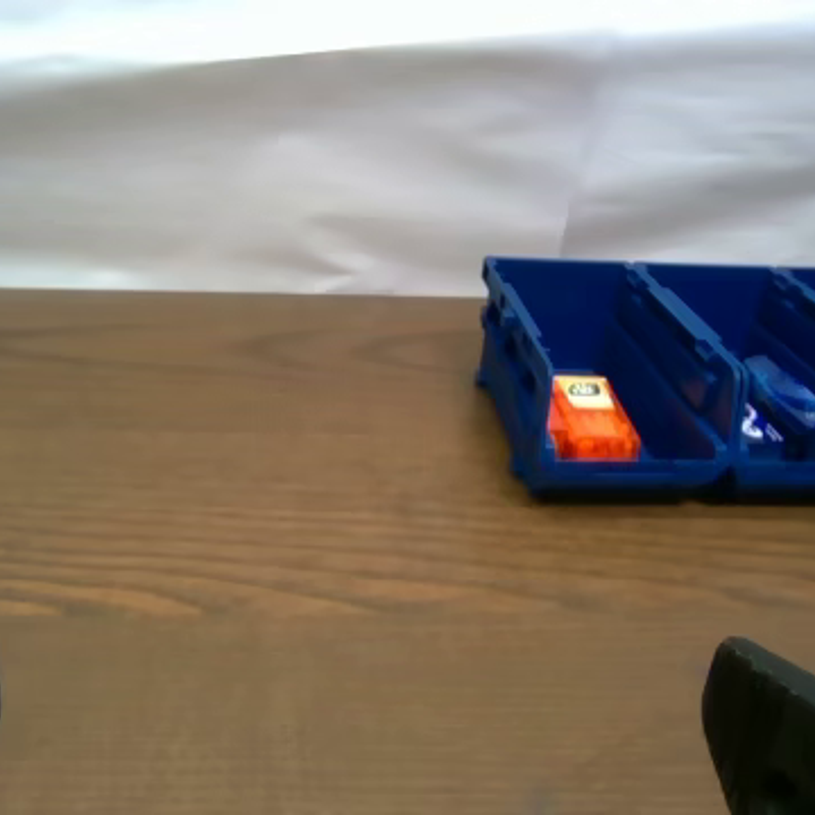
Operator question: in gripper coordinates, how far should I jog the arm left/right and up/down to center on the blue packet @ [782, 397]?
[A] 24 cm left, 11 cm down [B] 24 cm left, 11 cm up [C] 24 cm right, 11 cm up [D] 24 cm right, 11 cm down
[D]
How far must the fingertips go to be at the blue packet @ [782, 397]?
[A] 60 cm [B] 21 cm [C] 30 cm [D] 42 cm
[D]
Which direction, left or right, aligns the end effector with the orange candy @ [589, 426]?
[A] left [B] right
[B]
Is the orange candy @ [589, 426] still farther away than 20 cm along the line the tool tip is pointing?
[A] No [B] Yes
[B]
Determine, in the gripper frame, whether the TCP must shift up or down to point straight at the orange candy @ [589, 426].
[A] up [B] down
[B]
